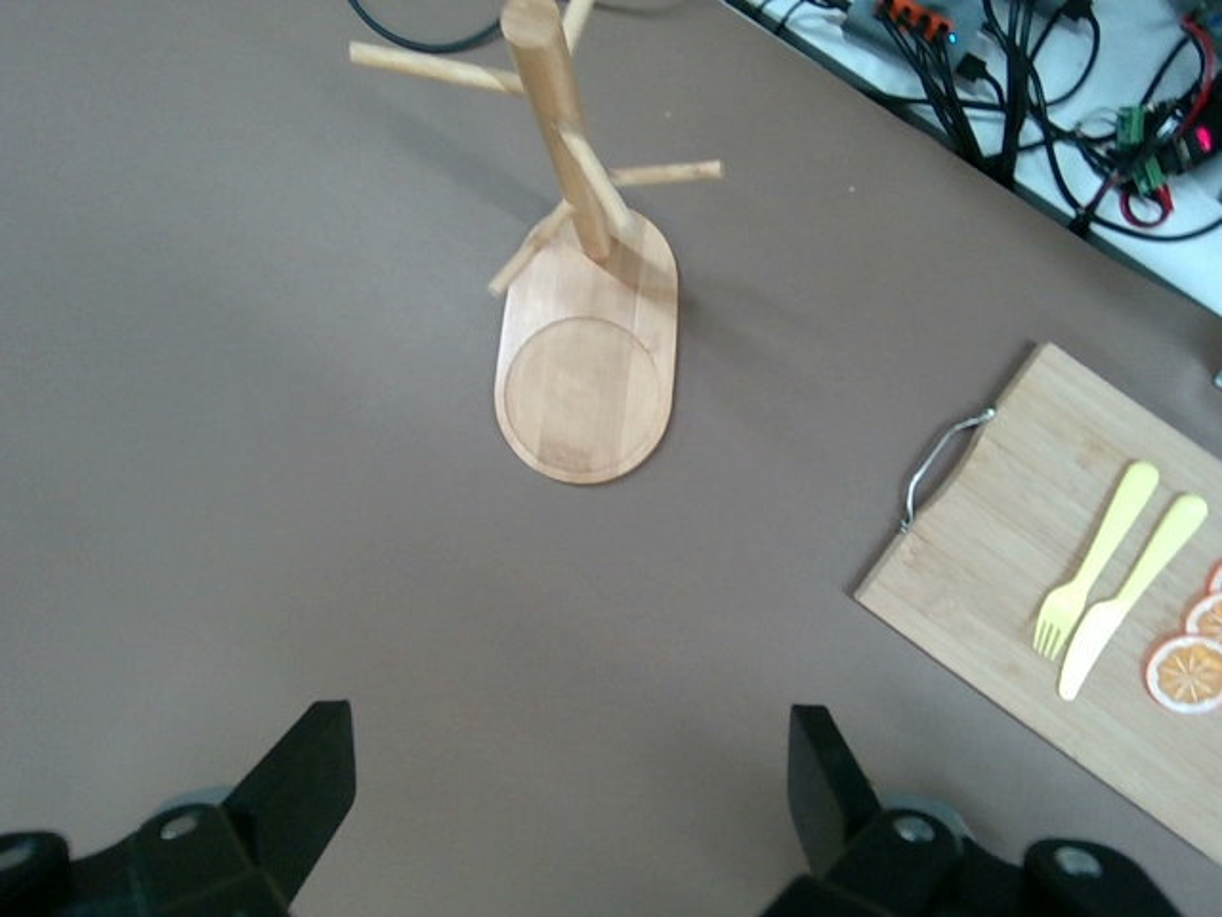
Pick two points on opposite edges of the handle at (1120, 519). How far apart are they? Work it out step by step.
Physical size ≈ 10.1 cm
Edges: (1087, 587), (1149, 462)
Size in the image = √((1149 - 1087)² + (587 - 462)²) = 140 px
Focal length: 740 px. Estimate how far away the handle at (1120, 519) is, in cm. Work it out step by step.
Distance from the camera = focal length · physical size / size in the image = 740 · 10.1 / 140 = 53.4 cm
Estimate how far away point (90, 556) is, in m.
0.600
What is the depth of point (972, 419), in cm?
55.2
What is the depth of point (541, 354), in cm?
57.3
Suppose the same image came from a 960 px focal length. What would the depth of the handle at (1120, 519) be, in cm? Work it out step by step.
Distance from the camera = focal length · physical size / size in the image = 960 · 10.1 / 140 = 69.3 cm
